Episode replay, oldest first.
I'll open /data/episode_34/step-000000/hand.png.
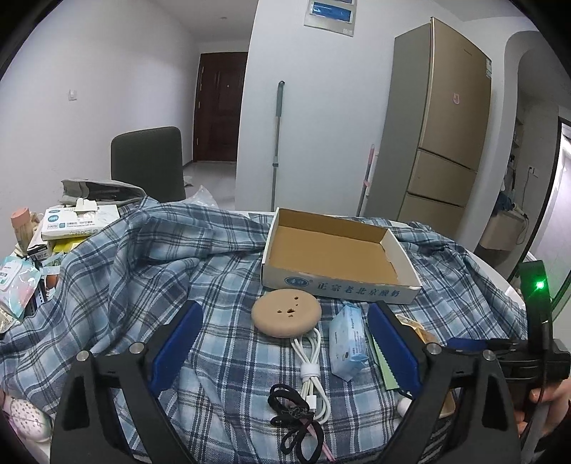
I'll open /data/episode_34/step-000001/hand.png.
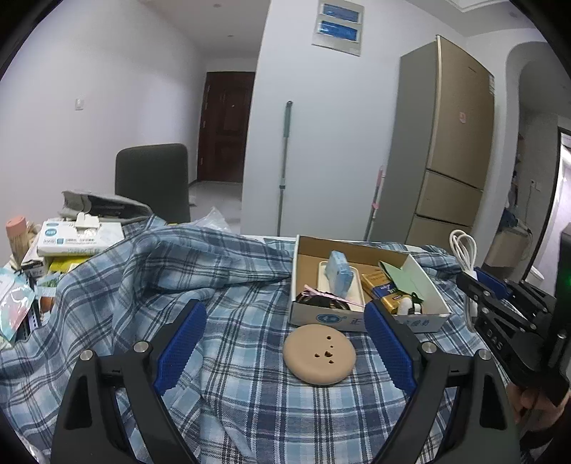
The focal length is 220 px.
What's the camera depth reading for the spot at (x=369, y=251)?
about 40.1 cm
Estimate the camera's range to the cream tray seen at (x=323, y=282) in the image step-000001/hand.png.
about 34.1 cm
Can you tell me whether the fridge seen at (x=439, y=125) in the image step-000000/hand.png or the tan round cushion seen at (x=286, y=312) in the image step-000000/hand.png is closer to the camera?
the tan round cushion
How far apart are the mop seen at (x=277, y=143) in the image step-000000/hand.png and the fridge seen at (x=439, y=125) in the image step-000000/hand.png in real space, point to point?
about 96.2 cm
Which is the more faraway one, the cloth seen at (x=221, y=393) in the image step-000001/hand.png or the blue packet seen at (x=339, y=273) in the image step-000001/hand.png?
the blue packet
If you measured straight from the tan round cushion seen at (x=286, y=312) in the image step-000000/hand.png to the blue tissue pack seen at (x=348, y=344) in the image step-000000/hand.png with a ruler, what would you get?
about 7.8 cm
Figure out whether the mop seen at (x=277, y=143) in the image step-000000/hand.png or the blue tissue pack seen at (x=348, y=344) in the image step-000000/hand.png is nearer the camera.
the blue tissue pack
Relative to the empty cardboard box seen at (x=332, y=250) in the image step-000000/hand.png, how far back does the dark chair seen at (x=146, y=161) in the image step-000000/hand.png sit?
about 38.4 cm
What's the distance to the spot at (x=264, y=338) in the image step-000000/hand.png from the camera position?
about 22.9 cm
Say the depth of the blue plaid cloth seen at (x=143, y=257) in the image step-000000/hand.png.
about 26.7 cm
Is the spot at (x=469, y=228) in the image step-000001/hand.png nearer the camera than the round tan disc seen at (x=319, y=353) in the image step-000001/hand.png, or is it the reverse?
the round tan disc seen at (x=319, y=353) in the image step-000001/hand.png
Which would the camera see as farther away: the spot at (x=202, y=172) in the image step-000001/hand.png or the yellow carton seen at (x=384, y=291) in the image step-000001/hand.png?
the spot at (x=202, y=172) in the image step-000001/hand.png
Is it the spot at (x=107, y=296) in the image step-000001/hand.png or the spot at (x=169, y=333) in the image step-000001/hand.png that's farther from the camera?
the spot at (x=107, y=296) in the image step-000001/hand.png
